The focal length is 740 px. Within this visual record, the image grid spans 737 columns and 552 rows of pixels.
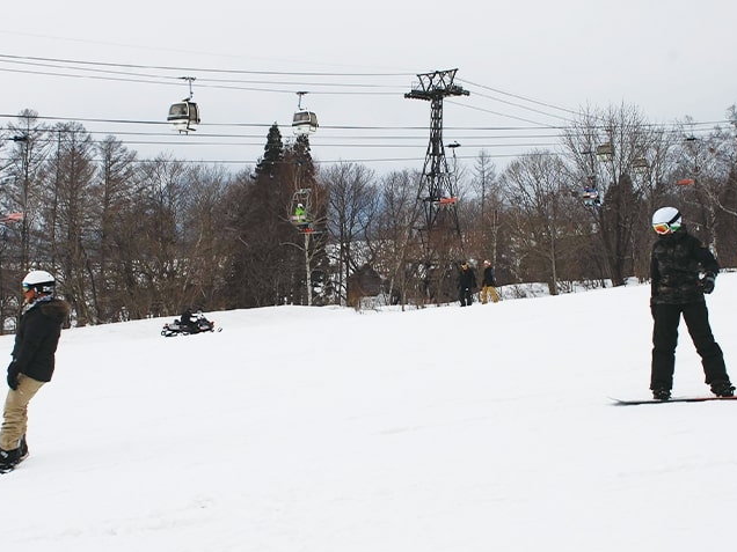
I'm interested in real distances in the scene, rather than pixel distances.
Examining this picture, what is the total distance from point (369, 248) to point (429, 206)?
15615 mm

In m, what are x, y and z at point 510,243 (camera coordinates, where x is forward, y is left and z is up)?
(61.23, -11.76, 2.69)

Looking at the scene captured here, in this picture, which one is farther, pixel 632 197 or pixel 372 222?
pixel 372 222

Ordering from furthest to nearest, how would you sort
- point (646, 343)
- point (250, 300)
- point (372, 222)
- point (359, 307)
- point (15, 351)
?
point (372, 222) > point (250, 300) > point (359, 307) > point (646, 343) > point (15, 351)

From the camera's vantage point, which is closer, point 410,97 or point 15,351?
point 15,351

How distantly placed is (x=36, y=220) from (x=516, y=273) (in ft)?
118

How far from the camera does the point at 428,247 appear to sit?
44.4 m

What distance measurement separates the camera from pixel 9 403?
704 centimetres

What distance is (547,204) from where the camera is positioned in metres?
59.6

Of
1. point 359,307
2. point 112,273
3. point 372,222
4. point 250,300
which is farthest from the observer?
point 372,222

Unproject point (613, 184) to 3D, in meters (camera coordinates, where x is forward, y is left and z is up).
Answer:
(47.03, -15.57, 5.81)

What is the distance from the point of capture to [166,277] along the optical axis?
47067mm

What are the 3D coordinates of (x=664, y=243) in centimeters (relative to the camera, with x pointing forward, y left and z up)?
(765, -306, 34)

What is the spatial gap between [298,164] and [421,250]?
14304 millimetres

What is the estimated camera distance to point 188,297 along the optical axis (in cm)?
4770

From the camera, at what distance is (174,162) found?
61.2m

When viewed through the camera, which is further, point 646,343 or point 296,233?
point 296,233

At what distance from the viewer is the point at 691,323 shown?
7.50 m

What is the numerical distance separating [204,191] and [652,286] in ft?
189

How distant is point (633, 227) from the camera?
176ft

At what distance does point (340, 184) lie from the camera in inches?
2756

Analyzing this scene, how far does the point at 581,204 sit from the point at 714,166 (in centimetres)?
1402

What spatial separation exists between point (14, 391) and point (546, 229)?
49.2 meters
